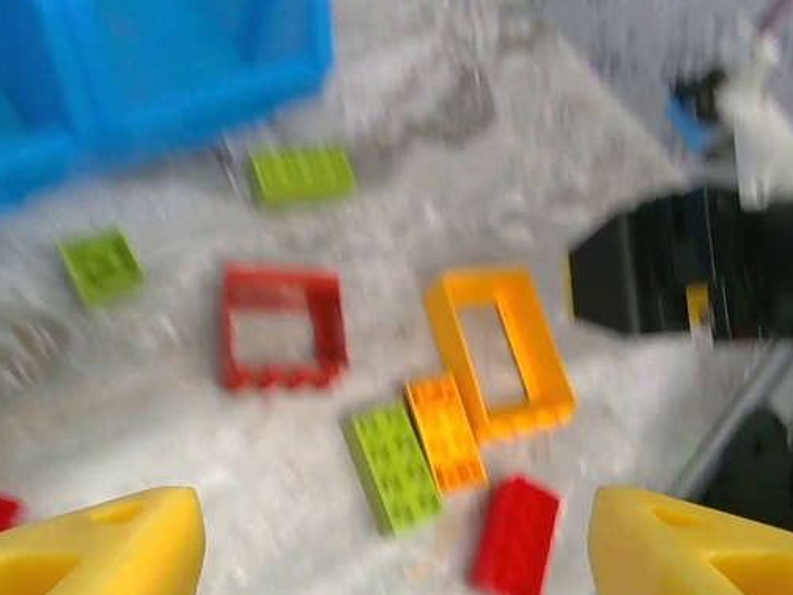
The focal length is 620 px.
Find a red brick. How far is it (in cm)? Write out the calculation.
Position in the image: (516, 535)
Edge pixels: (480, 531), (550, 548)
Apparent size = √((550 − 480)² + (548 − 531)²) = 72 px
Actual size ≈ 3.9 cm
Depth = focal length × actual size / apparent size = 620 × 3.9 / 72 = 33.6 cm
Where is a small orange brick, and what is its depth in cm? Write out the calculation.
Position in the image: (444, 439)
Edge pixels: (426, 379), (464, 489)
Apparent size = √((464 − 426)² + (489 − 379)²) = 116 px
Actual size ≈ 6.4 cm
Depth = focal length × actual size / apparent size = 620 × 6.4 / 116 = 34.2 cm
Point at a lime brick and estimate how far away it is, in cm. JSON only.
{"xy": [390, 465], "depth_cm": 32.7}
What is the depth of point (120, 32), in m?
0.405
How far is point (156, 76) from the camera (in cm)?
40.0
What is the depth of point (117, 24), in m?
0.406
